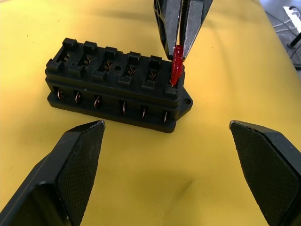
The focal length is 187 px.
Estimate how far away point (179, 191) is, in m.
0.111
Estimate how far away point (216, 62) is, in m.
0.177
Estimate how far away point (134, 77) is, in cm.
12.5
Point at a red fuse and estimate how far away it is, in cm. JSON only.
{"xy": [177, 66], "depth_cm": 11.2}
